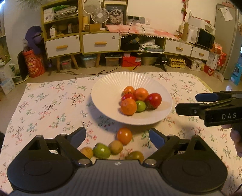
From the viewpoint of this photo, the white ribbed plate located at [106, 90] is 306 millimetres away.
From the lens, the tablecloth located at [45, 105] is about 286 millimetres away.
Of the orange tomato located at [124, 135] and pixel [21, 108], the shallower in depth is the orange tomato located at [124, 135].
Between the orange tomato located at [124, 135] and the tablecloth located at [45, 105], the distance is 245 millimetres.
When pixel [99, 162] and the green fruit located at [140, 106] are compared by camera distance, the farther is the green fruit located at [140, 106].
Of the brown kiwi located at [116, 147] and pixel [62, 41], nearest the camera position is the brown kiwi located at [116, 147].
